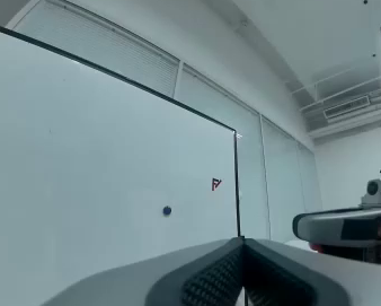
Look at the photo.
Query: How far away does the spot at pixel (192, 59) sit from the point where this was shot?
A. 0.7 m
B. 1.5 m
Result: B
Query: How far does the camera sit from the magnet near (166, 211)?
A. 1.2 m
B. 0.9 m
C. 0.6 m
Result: C
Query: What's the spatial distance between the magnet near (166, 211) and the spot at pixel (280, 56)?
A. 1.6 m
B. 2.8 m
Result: B
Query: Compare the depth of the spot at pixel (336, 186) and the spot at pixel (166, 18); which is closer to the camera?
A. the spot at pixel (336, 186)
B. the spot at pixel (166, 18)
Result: B
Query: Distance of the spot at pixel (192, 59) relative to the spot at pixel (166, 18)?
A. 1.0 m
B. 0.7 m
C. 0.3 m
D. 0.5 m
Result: D
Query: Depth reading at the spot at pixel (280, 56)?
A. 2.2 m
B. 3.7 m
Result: A
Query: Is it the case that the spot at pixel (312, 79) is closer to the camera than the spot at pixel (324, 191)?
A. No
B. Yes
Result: B
